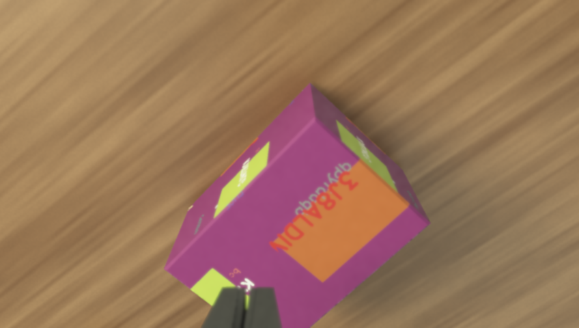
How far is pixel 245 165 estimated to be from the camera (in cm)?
17.2

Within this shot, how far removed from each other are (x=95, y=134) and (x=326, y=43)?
3.45 inches

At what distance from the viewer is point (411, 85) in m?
0.184

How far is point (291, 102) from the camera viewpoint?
184mm

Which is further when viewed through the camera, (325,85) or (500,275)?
(500,275)

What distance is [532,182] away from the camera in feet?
0.647

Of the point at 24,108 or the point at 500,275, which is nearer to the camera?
the point at 24,108

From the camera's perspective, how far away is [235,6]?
0.576 ft

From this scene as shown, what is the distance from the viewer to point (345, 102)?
187mm

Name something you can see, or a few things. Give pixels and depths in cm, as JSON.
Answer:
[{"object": "box", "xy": [299, 214], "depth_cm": 15.4}]

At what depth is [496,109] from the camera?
0.615ft

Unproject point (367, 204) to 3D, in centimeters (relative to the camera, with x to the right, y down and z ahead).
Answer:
(2.2, 1.2, 15.2)

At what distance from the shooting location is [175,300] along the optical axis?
21.6 cm

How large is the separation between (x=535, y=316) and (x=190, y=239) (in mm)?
148

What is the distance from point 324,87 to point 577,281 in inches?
5.06

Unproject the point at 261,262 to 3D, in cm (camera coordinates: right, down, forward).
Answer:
(-0.8, 2.9, 15.9)

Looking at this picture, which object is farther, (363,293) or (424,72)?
(363,293)

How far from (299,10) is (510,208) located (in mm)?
107
